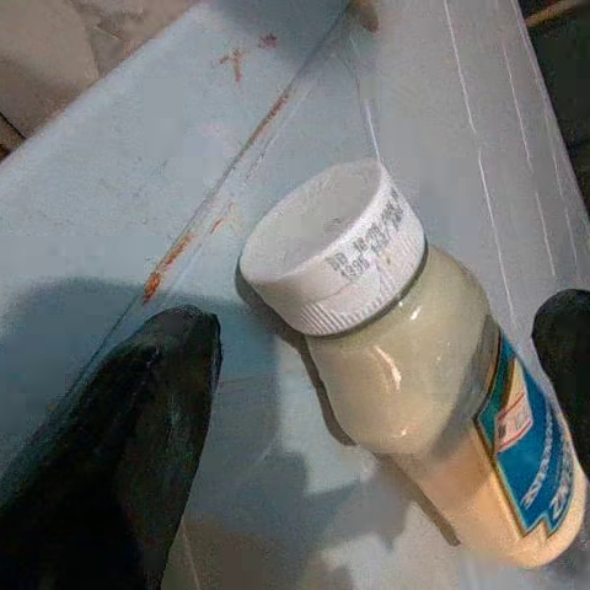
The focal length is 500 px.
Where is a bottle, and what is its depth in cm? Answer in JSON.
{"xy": [429, 386], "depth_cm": 11.6}
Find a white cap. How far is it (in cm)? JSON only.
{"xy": [336, 251], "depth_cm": 9.8}
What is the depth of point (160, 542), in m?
0.072
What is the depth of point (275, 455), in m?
0.118
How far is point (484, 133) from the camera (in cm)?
28.4
